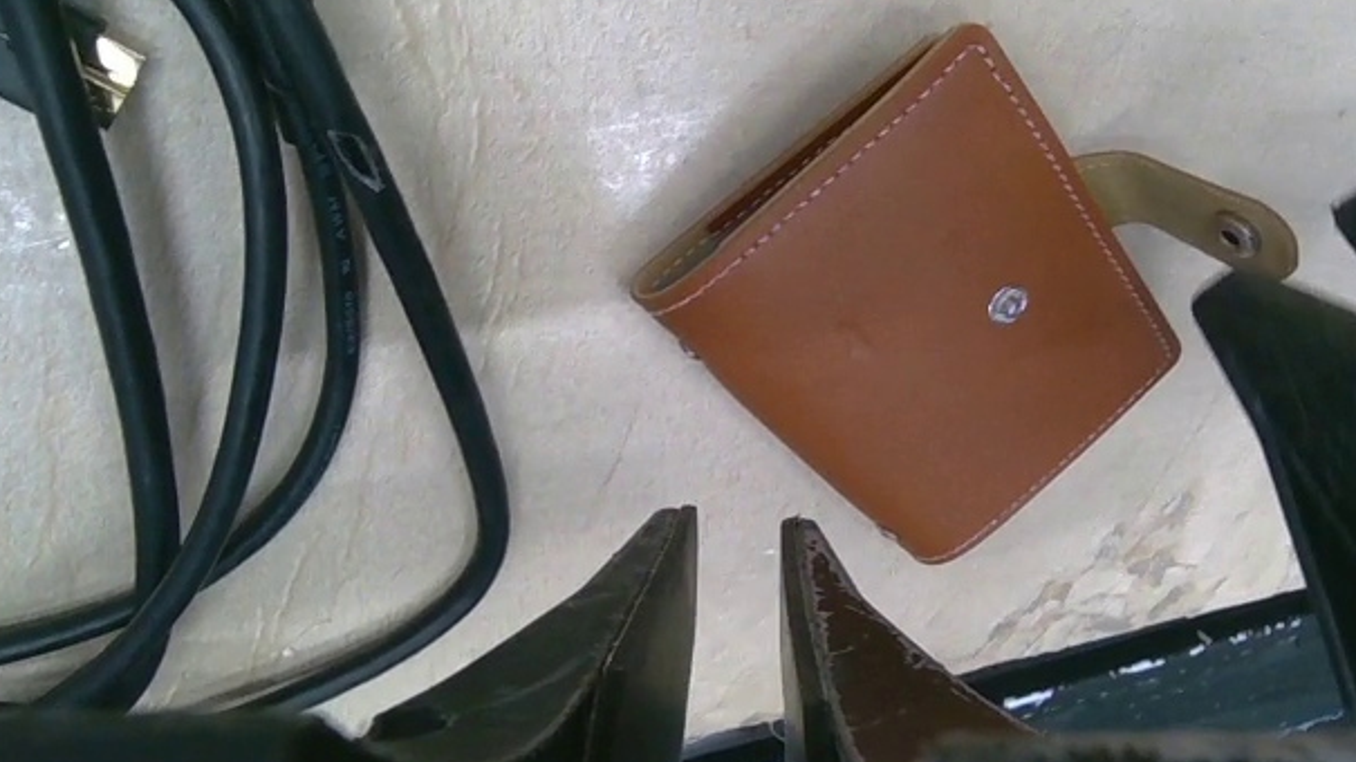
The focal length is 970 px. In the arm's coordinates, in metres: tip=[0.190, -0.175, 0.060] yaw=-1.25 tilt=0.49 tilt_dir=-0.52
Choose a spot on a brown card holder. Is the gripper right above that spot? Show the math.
Brown card holder: pixel (908, 299)
Spot straight below the gripper: (647, 369)
Error right in the image ≈ 0.046 m
Error up in the image ≈ 0.017 m
Image right, in the arm's axes = (cos(yaw), sin(yaw)) = (cos(-1.25), sin(-1.25)) = (0.315, -0.949)
Image up, in the arm's axes = (-sin(yaw), cos(yaw)) = (0.949, 0.315)
Move = error right * image right + error up * image up = 0.046 * (0.315, -0.949) + 0.017 * (0.949, 0.315) = (0.031, -0.038) m
New position = tip + move = (0.190, -0.175) + (0.031, -0.038) = (0.221, -0.213) m
Length of the move = sqrt(0.031^2 + (-0.038)^2) = 0.049 m
Lined up (within 0.02 m)? 0.049 >= 0.02, so no
